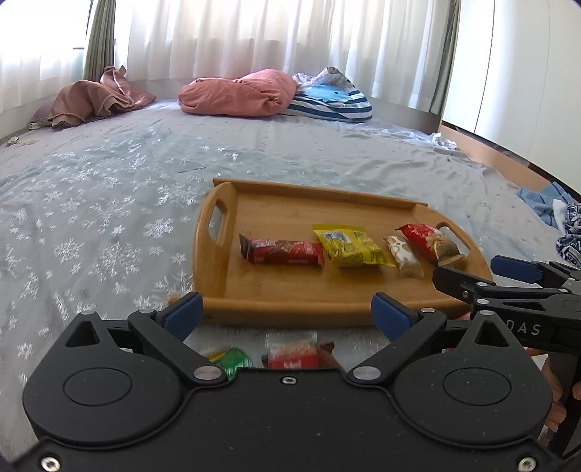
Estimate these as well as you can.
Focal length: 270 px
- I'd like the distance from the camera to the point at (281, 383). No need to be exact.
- 6 centimeters
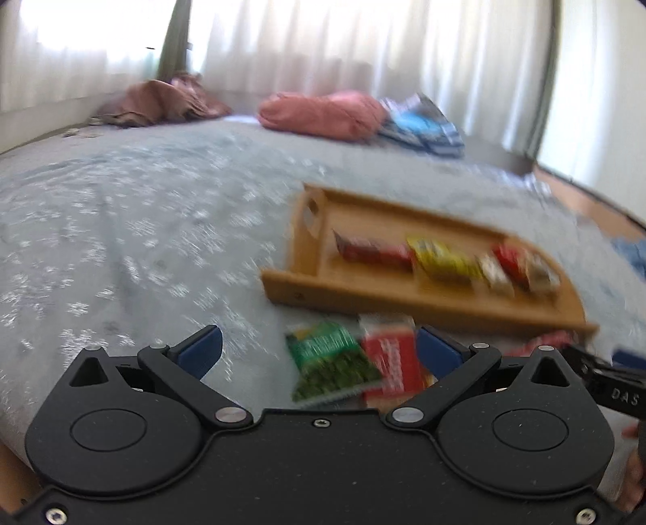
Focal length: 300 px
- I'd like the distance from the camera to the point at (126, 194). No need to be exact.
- 36 centimeters
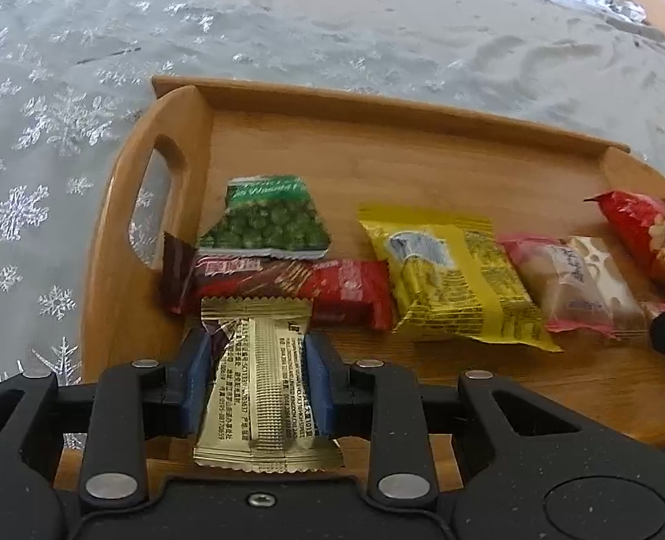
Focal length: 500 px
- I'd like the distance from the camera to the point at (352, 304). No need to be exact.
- 19 centimeters
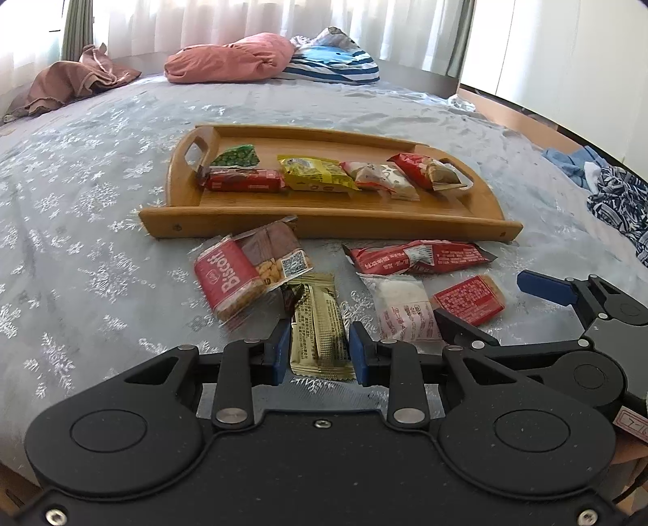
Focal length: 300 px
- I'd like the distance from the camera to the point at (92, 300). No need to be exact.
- 15 centimeters
